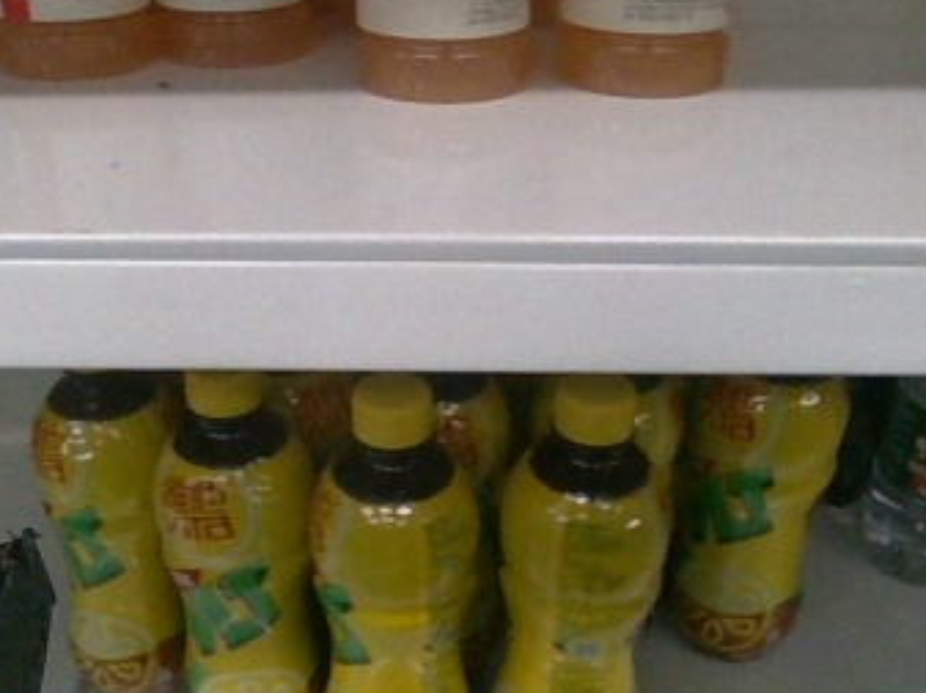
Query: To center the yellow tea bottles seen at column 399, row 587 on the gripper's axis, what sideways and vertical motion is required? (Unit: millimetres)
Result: left: 5 mm, then down: 225 mm
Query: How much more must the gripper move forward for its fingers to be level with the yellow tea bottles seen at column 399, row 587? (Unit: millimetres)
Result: 236 mm
